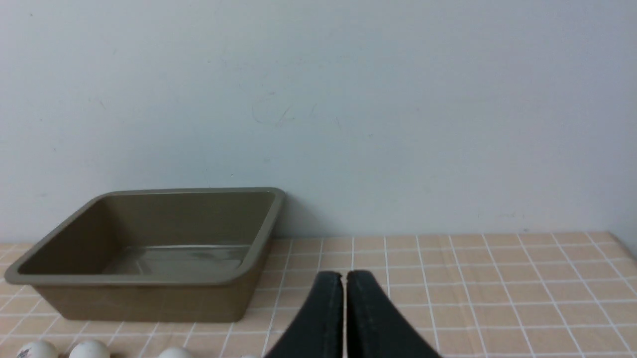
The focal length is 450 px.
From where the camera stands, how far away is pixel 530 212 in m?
0.652

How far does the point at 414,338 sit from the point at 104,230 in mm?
706

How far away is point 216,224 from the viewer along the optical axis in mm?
694

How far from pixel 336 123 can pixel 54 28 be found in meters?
0.397

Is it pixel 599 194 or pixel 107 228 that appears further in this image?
pixel 107 228

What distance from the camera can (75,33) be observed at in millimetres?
606

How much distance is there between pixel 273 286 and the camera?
0.608 m

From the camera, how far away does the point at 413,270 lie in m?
0.610

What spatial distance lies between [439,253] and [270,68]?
345 millimetres

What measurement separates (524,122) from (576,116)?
0.062 metres

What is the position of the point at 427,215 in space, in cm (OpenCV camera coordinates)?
(14.8, 4.2, 67.2)

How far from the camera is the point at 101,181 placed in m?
0.712

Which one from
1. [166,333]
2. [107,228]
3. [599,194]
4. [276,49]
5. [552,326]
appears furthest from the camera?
[107,228]

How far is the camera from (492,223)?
0.667 meters

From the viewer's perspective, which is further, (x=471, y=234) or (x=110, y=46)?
(x=471, y=234)

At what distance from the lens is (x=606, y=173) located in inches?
24.11

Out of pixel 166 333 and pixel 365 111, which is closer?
pixel 166 333

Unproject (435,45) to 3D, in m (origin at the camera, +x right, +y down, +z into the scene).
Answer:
(0.133, -0.175, 0.561)

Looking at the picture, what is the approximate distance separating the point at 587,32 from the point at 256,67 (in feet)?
1.335

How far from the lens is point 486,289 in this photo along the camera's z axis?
562 millimetres

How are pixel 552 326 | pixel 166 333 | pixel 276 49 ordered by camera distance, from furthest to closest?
pixel 276 49
pixel 166 333
pixel 552 326

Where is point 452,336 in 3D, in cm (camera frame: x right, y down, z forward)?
(13.6, 16.5, 49.9)

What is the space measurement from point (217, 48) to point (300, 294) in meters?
0.340
